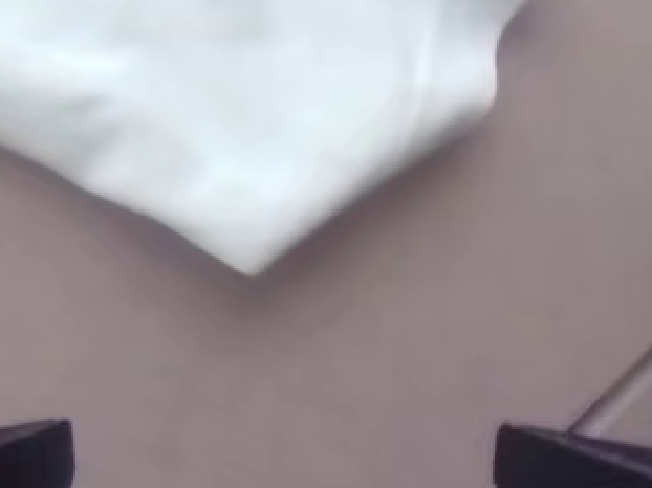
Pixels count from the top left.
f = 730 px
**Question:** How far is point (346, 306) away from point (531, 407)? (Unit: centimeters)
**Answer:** 10.3 cm.

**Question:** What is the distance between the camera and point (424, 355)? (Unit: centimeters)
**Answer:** 24.8 cm.

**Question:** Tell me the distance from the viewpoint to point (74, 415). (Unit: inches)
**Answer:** 7.9 in.

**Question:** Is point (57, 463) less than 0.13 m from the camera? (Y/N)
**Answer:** Y.

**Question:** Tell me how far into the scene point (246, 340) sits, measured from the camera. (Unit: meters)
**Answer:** 0.217 m.

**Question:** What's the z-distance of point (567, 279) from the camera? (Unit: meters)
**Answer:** 0.269 m.

